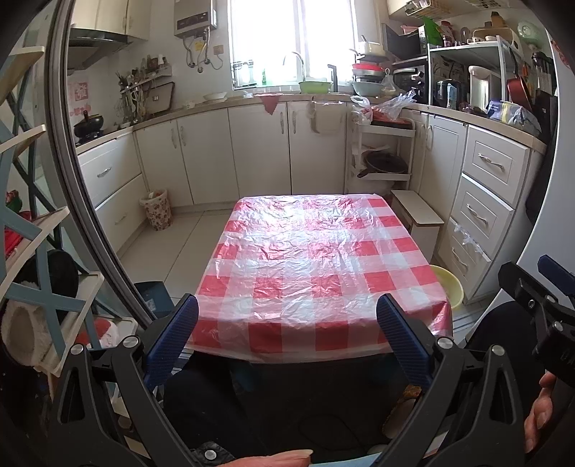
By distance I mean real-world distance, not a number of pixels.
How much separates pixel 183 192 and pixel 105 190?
600mm

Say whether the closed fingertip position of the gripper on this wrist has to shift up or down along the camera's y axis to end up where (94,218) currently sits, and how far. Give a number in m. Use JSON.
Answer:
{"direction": "up", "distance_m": 0.071}

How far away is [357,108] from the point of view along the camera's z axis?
3.538ft

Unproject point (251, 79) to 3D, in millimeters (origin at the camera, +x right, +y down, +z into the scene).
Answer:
(-270, -1237, 1457)

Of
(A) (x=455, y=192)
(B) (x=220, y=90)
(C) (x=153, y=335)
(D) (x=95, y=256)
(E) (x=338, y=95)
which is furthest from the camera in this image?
(B) (x=220, y=90)

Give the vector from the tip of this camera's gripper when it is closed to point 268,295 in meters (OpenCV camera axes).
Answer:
(-0.030, 0.080, 0.269)

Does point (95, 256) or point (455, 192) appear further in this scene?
point (455, 192)

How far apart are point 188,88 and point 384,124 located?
1.48m

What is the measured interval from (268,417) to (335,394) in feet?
0.73

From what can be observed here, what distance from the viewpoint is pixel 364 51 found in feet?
4.01

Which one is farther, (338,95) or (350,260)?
(338,95)

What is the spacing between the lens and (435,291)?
14.06 inches

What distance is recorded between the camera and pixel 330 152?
1327 millimetres

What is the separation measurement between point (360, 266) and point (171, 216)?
1.46 metres

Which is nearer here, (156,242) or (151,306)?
(151,306)

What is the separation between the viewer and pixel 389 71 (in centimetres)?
115.7

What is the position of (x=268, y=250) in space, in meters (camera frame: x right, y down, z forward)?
(-0.039, 0.041, 0.512)

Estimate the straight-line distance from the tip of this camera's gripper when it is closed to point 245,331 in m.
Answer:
0.26

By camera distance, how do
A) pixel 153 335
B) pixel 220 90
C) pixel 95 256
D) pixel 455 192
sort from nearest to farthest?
pixel 153 335
pixel 95 256
pixel 455 192
pixel 220 90

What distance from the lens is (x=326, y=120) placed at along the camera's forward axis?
1.14 m

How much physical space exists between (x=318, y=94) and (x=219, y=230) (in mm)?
1048

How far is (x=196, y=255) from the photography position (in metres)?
1.18

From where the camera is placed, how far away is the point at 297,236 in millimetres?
554

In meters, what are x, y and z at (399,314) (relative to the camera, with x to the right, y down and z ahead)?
(0.051, 0.036, 0.085)

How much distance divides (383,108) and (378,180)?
1.432 feet

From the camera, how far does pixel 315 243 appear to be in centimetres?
52.8

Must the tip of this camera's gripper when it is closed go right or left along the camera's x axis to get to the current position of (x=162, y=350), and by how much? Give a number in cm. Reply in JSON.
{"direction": "left", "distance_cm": 4.7}
